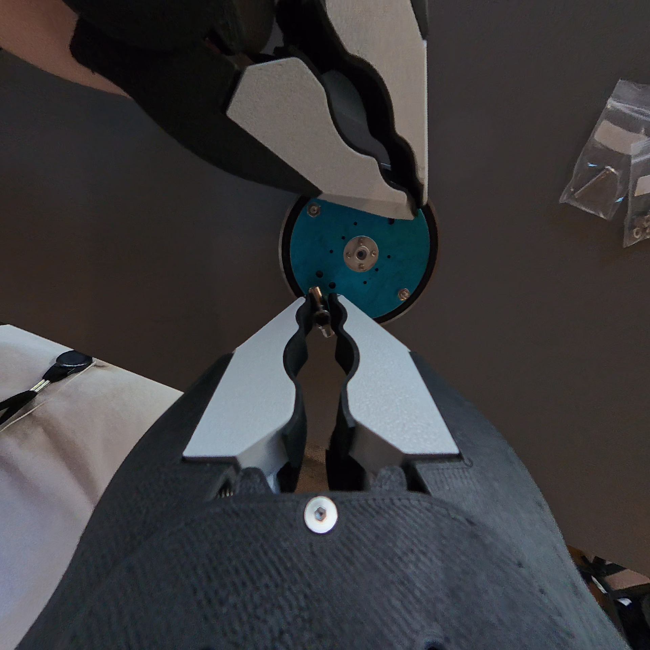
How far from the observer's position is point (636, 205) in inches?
6.84

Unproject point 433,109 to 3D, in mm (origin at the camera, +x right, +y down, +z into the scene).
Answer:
(62, -124, 157)

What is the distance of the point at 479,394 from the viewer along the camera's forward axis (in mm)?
222

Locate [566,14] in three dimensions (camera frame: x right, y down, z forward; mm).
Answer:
(127, -163, 144)

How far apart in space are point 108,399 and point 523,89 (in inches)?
17.70

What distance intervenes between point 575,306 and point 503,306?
0.052 meters

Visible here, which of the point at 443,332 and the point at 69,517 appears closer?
the point at 443,332

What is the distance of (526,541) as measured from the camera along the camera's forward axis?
0.050 metres

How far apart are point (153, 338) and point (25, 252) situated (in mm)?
93

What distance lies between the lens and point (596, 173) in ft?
0.552

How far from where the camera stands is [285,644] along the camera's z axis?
0.122ft

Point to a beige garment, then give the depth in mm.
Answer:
(70, 457), 269 mm

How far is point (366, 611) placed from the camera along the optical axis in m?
0.040

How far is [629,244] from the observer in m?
0.183

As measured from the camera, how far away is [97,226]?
174 mm

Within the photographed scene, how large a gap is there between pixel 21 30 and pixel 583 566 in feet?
10.779

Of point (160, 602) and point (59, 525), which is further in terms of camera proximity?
point (59, 525)

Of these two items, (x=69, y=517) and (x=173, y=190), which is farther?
(x=69, y=517)
